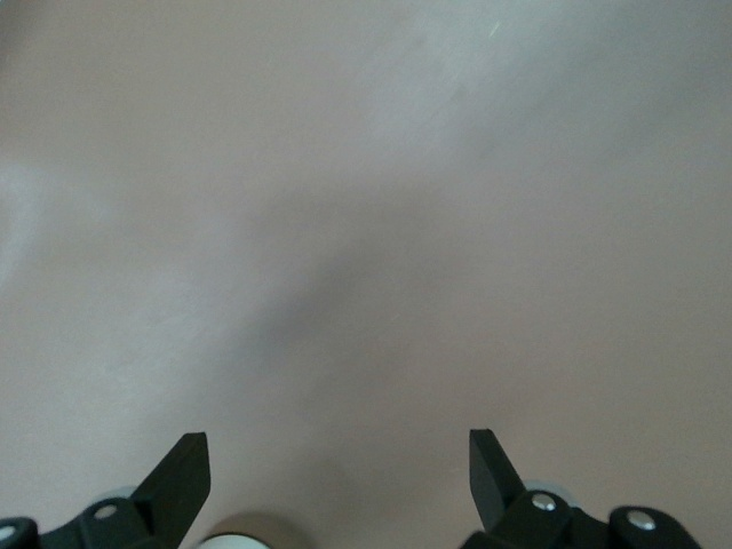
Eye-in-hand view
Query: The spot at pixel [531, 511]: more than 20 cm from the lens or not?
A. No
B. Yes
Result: A
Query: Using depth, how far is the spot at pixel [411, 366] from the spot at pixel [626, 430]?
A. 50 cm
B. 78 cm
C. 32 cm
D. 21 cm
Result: D
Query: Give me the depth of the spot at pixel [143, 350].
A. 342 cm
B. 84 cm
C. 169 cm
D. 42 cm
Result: D
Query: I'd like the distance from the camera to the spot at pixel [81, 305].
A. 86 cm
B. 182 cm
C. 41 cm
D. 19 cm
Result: C
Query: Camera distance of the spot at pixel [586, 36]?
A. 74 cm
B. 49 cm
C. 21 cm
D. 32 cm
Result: D
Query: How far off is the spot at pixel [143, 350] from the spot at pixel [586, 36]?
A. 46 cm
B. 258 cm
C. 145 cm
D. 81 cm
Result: A
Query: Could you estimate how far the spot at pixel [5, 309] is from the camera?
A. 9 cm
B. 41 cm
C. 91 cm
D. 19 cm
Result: B
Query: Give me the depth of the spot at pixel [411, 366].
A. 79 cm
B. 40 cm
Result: B
